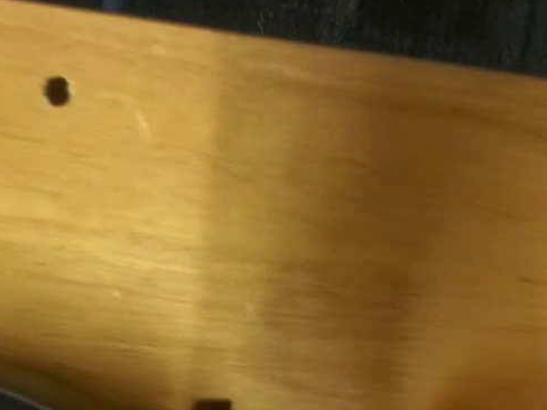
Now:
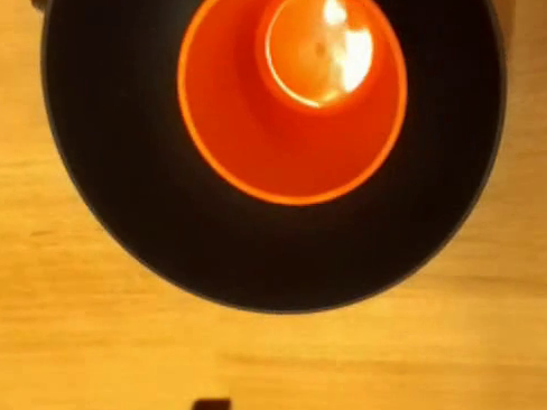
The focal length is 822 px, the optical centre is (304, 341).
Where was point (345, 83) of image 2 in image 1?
out of view
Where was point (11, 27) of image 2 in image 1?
out of view
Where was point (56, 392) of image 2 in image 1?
out of view
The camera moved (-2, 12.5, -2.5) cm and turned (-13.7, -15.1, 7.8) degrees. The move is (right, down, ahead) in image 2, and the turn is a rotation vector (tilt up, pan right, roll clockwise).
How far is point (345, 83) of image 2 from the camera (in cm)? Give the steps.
Match in image 1: out of view, so can't triangulate
Depth ~ 36.1 cm
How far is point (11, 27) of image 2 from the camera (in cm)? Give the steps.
Match in image 1: out of view, so can't triangulate
Depth ~ 37.5 cm
